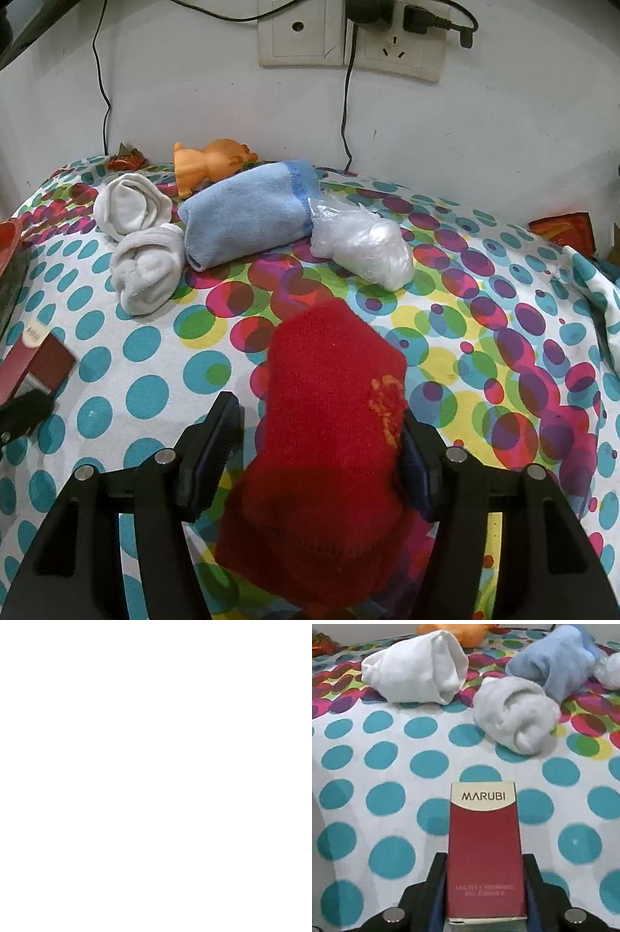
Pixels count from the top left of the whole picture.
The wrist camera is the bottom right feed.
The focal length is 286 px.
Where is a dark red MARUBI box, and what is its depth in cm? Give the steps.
Position in the image: (483, 835)
Opposite edges: (448, 853), (521, 852)
Apparent size = √((521 - 448)² + (853 - 852)²) = 73 px
Real size ≈ 2.7 cm
Distance from the camera = focal length × real size / apparent size = 286 × 2.7 / 73 = 10.6 cm
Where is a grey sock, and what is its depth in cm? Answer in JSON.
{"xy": [516, 715], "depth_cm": 16.7}
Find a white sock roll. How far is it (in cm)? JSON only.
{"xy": [419, 673], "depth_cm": 18.4}
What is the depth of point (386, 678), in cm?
19.2
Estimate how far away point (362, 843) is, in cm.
13.9
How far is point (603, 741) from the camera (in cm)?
19.3
